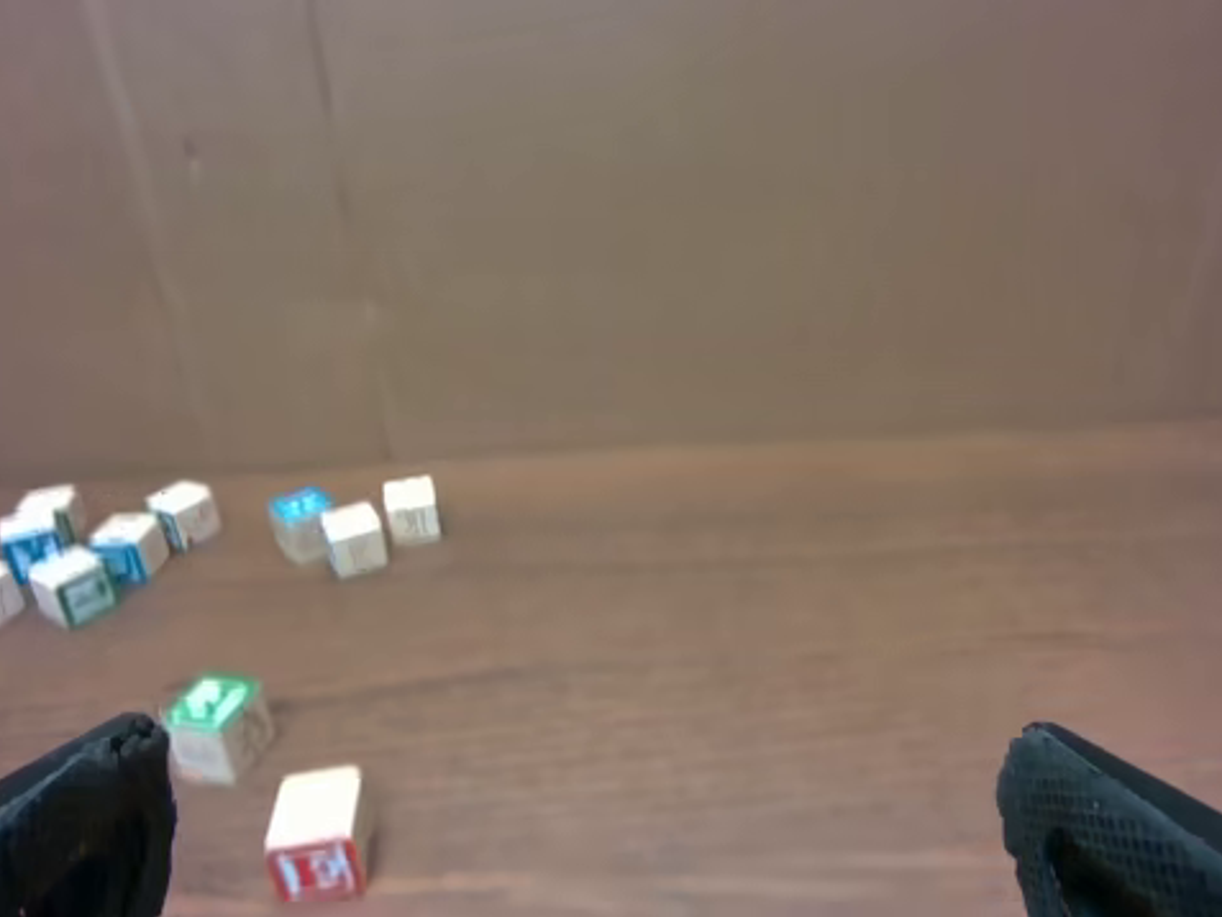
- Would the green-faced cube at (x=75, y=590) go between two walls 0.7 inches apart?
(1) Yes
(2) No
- 2
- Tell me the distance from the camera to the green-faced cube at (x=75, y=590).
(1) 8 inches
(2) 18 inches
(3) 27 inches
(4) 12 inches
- 2
